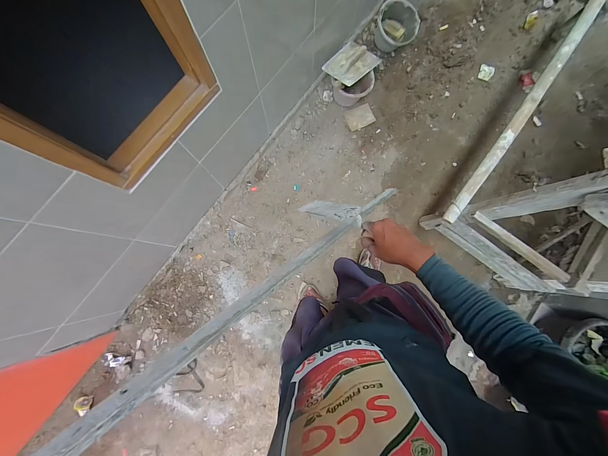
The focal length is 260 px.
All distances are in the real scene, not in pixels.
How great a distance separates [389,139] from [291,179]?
2.058 feet

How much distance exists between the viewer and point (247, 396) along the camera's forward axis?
133.2 cm

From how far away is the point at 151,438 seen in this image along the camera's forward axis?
133.1cm

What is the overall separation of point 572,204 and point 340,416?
85.9 centimetres

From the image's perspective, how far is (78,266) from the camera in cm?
84.7

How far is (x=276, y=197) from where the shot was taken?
4.822ft

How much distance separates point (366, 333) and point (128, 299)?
50.74 inches

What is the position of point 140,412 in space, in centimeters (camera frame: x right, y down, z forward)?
(-85.2, 96.1, 134.2)

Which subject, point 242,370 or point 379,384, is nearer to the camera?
point 379,384

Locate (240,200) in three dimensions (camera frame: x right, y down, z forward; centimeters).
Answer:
(-36.1, -15.5, 146.0)

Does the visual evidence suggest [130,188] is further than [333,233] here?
Yes

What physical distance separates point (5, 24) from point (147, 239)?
0.710 metres

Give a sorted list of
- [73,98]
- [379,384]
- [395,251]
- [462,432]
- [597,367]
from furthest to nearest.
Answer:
1. [597,367]
2. [73,98]
3. [395,251]
4. [379,384]
5. [462,432]

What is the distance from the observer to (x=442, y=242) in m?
1.433

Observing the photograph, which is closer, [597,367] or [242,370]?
[597,367]

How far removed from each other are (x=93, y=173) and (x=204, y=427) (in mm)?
1343

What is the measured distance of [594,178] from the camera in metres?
0.640

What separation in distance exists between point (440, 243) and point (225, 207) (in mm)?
1219

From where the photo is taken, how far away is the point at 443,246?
1438 mm

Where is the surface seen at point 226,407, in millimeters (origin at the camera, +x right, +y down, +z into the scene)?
(-407, 939, 1344)

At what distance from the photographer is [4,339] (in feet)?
2.532

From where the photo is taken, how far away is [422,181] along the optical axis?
148.7cm

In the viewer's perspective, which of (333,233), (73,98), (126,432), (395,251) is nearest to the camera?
(395,251)
